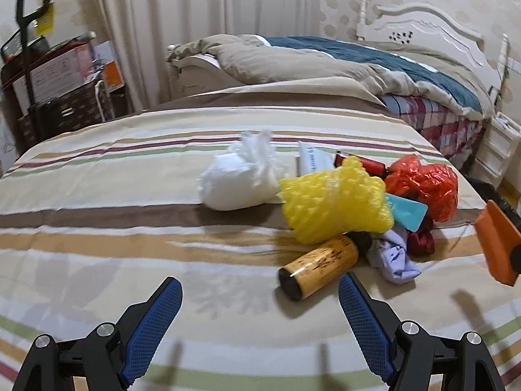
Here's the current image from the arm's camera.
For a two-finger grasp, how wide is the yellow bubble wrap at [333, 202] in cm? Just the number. 4.2
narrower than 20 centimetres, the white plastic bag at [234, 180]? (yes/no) Yes.
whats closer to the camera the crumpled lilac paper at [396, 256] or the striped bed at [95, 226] crumpled lilac paper
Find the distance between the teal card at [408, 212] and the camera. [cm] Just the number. 15.7
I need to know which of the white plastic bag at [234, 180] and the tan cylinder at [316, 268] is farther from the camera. white plastic bag
